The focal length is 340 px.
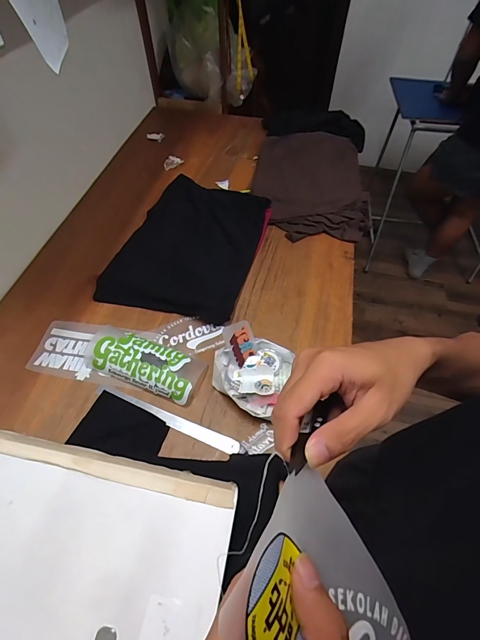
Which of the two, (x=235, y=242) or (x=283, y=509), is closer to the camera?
(x=283, y=509)

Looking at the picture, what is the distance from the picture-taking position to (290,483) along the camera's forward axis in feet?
0.63

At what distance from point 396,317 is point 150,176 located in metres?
1.42

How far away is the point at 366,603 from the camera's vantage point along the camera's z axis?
7.38 inches

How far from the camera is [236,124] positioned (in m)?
1.32

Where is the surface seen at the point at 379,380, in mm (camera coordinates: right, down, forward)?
(95, 41, 229)

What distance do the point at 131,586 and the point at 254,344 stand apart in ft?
1.55

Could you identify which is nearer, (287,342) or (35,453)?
(35,453)

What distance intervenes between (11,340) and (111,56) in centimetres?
109.9

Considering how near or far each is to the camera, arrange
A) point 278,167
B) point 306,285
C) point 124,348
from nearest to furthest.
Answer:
point 124,348, point 306,285, point 278,167

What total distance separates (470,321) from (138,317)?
1797 mm

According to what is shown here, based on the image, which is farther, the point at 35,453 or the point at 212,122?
the point at 212,122

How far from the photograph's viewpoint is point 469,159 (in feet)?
4.36

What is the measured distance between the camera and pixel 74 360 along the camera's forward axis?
77.7 cm

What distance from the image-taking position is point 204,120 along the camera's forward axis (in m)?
1.37

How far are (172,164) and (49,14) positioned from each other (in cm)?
73.3

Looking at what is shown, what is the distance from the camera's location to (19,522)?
458 mm

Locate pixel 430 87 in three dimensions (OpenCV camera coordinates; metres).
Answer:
(0.952, -1.160, 1.686)

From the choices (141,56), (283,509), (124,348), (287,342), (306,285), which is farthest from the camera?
(141,56)

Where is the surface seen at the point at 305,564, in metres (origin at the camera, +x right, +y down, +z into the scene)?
(0.033, 0.121, 0.167)

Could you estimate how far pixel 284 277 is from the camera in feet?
3.08

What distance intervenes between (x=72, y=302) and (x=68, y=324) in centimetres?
6.9

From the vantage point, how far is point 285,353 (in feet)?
2.50
